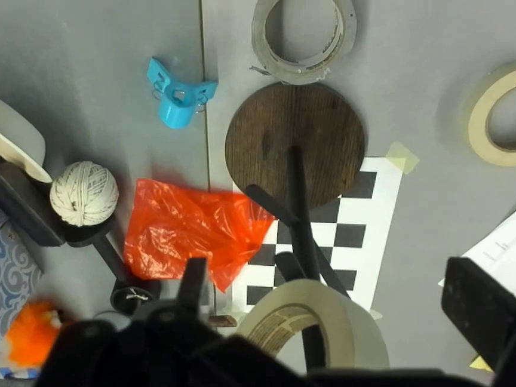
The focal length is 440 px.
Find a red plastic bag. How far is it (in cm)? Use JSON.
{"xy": [190, 223], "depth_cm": 59.1}
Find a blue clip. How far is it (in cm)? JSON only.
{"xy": [177, 109], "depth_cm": 41.4}
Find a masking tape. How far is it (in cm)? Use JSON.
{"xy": [301, 303], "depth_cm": 24.0}
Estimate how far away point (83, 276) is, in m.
0.692
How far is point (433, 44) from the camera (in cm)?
47.7
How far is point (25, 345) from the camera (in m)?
0.682
